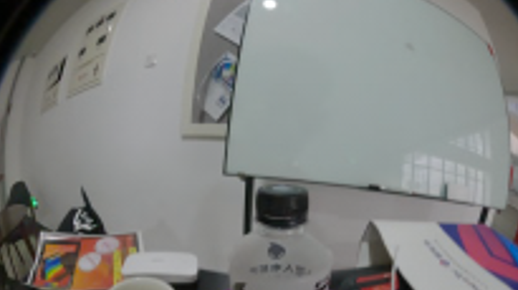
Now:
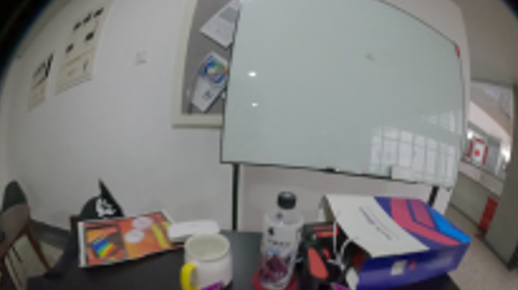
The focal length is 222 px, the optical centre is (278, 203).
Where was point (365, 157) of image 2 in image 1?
[416, 171]
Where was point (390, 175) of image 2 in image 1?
[445, 195]
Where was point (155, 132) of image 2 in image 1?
[162, 143]
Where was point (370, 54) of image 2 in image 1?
[409, 43]
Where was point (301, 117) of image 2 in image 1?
[333, 115]
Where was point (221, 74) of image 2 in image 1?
[233, 75]
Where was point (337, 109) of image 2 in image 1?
[379, 106]
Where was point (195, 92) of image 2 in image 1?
[208, 97]
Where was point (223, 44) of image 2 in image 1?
[238, 42]
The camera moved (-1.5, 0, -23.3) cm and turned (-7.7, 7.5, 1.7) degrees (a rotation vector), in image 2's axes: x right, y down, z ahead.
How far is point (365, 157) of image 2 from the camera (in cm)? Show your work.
Same point in image 1: (416, 171)
Lens distortion: too large to triangulate
Depth by eye ≈ 82.7 cm
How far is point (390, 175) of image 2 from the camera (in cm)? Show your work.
Same point in image 1: (445, 195)
Lens distortion: too large to triangulate
Depth by eye ≈ 85.8 cm
